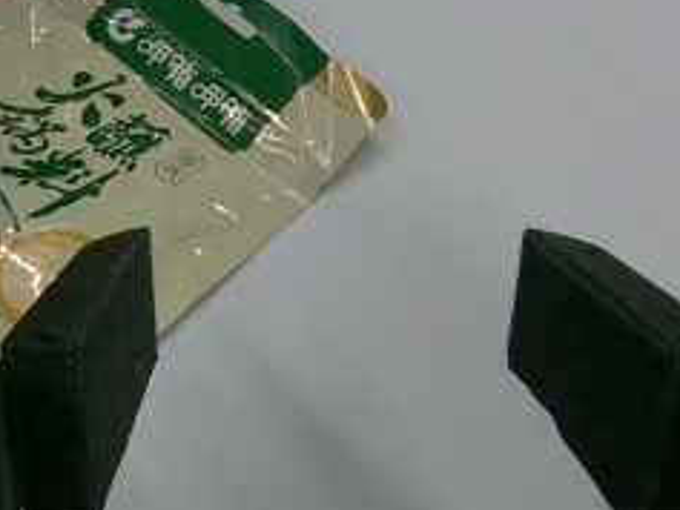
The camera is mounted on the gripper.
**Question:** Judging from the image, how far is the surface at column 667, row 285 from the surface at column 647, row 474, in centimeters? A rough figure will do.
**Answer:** 15cm.

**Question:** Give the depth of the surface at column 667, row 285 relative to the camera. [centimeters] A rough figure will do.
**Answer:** 21cm.

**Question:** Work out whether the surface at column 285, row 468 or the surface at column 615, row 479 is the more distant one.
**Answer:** The surface at column 285, row 468.

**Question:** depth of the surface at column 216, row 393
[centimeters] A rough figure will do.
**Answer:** 15cm.

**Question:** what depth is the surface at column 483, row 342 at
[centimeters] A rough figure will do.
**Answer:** 18cm.

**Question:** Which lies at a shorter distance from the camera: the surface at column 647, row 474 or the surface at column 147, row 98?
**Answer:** The surface at column 647, row 474.

